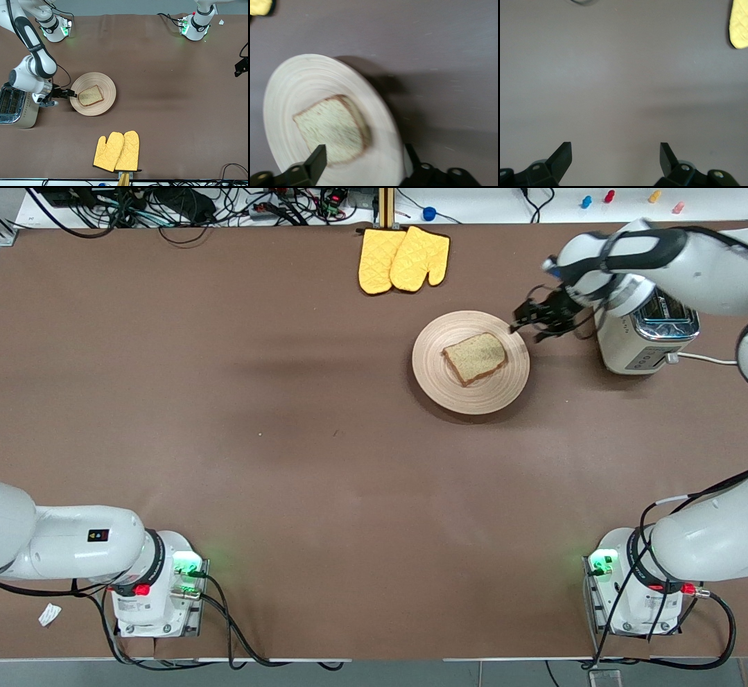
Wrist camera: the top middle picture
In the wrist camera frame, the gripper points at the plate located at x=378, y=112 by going up.
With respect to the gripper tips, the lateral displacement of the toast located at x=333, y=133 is 2.4 in to the left.
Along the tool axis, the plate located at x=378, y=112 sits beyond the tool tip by 1.8 in.
